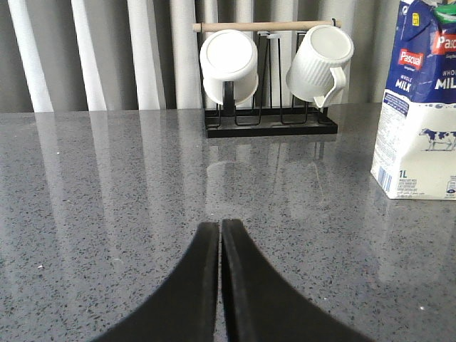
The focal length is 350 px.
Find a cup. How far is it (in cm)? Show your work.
Location: (315, 76)
Edge pixels: (297, 52), (344, 75)
Apparent size = sqrt((344 - 297)^2 + (75 - 52)^2) = 52 px
Real size ≈ 8.2 cm
Depth = focal length * real size / apparent size = 350 * 8.2 / 52 = 55.2 cm
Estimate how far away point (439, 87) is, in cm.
32.6
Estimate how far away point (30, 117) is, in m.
0.714
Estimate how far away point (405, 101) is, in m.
0.360
